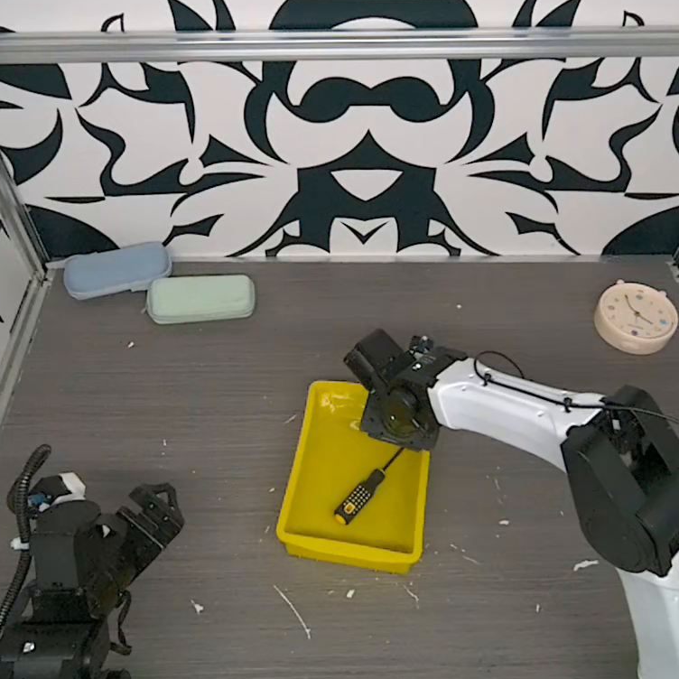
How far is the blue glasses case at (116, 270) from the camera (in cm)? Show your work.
True span ≈ 18.4 cm
Edges: (62, 281), (170, 258)
Span in pixels = sqrt((170 - 62)^2 + (281 - 258)^2) = 110 px
Focal length ≈ 680 px
Distance = focal length * true span / span in pixels = 680 * 18.4 / 110 = 113.7 cm
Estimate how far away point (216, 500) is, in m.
0.948
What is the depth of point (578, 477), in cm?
54.9
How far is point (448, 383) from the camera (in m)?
0.690
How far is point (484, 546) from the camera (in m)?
0.905
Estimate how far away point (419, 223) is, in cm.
122.6
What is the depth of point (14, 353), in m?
1.176
